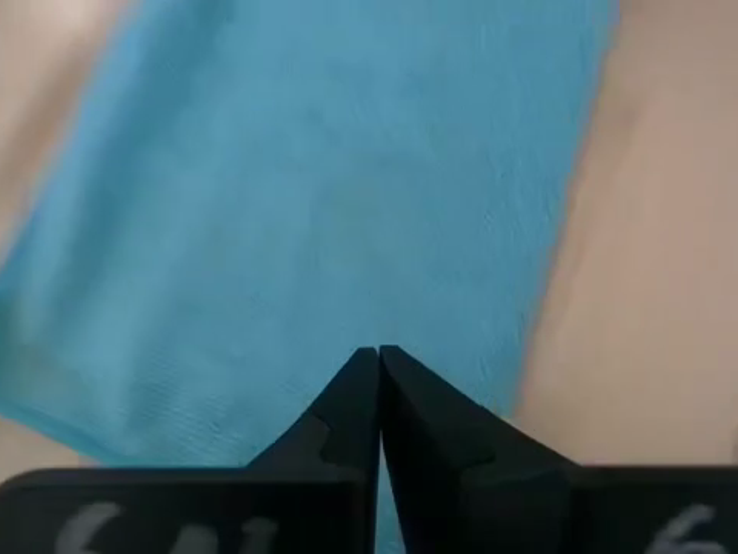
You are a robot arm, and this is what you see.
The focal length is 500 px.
For the surface at [638, 177] and the surface at [478, 428], whose distance to the camera is larger? Tell me briefly.
The surface at [638, 177], I'd say.
From where this photo was taken, how far away is the surface at [160, 39]? Tell me briefly.
I'd say 21.5 centimetres.
Looking at this photo, is the surface at [126, 231] or the surface at [248, 354] farther from where the picture was taken? Tell me briefly.
Farther: the surface at [126, 231]
how far the surface at [126, 231] from the surface at [283, 266]
Tell me briefly.
Just about 6.9 centimetres.
What distance separates the surface at [283, 266] from the camera? Tell me briefly.
Somewhere near 16.1 centimetres.
Range to the surface at [412, 39]? Tell me briefly.
The surface at [412, 39] sits about 18.1 centimetres away.
